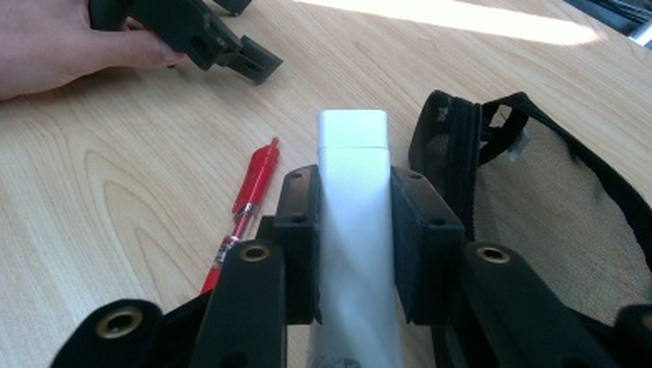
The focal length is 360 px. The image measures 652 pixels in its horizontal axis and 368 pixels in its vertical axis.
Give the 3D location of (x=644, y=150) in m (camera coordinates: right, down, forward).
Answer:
(0.253, -0.027, 0.293)

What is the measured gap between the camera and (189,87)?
0.264 metres

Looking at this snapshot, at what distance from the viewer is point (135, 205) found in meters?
0.211

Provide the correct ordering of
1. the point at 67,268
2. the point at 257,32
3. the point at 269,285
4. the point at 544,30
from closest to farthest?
the point at 269,285 → the point at 67,268 → the point at 257,32 → the point at 544,30

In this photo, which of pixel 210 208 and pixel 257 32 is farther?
pixel 257 32

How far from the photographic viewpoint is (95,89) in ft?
0.828

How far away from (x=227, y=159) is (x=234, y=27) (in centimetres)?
14.0

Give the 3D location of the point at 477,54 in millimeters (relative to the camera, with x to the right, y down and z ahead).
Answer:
(137, -118, 330)

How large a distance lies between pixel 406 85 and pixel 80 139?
23.9cm

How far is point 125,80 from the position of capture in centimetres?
26.0

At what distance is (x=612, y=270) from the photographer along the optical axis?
0.231 metres

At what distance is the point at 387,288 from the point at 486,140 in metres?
0.181

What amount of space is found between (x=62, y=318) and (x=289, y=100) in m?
0.191

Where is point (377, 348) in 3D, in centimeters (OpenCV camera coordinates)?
(1.2, 4.0, 8.7)

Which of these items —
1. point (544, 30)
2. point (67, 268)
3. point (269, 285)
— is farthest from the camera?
point (544, 30)

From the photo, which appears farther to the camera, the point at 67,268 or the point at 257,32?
the point at 257,32

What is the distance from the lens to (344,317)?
0.292 feet

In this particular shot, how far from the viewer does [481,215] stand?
238mm

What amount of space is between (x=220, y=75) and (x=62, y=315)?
18.6 centimetres

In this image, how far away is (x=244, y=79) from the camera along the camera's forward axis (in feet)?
0.906

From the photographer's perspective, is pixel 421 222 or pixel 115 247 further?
pixel 115 247

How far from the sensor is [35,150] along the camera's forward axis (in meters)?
0.221

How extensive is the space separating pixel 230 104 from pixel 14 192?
141 mm
